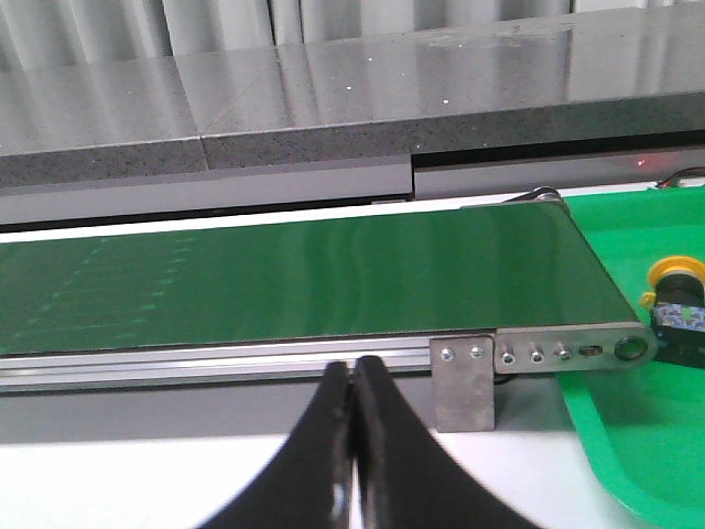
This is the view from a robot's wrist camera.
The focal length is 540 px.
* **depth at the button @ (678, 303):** 35.4 centimeters.
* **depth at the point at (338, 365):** 10.7 centimeters.
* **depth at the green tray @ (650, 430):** 30.4 centimeters.
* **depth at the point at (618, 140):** 57.1 centimeters.
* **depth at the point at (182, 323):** 32.8 centimeters.
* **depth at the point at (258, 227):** 43.2 centimeters.
